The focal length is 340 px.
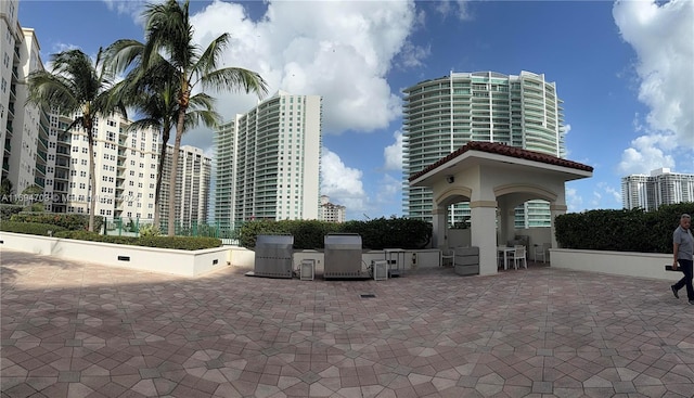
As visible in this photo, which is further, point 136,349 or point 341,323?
point 341,323

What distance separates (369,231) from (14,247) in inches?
664

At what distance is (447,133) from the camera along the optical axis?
6744cm

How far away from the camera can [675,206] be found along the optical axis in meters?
8.62

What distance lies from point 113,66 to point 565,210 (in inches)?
663

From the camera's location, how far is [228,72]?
12062 millimetres

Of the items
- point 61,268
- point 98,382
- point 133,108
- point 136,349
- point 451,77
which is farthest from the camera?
point 451,77

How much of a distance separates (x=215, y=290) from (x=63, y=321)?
340cm

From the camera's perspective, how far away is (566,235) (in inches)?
445

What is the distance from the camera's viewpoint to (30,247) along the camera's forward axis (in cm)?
1488

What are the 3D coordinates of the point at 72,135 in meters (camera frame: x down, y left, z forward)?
(-12.71, 54.60, 66.88)

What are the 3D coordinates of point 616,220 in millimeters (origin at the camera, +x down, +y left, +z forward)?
(627, -7791, 9734)

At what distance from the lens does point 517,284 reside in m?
8.59

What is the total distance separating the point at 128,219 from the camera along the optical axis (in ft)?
53.5

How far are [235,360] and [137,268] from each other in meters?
8.63

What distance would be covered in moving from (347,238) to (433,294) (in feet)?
10.5

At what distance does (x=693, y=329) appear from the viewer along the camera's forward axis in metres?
4.58

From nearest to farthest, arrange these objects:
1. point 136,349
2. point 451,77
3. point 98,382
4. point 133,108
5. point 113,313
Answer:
1. point 98,382
2. point 136,349
3. point 113,313
4. point 133,108
5. point 451,77

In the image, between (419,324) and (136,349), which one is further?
(419,324)

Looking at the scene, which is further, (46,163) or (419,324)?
(46,163)

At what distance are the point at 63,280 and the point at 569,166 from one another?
14.9 metres

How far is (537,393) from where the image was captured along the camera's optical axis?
3.27m

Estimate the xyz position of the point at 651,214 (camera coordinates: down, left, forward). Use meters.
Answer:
(0.41, -8.15, 9.02)
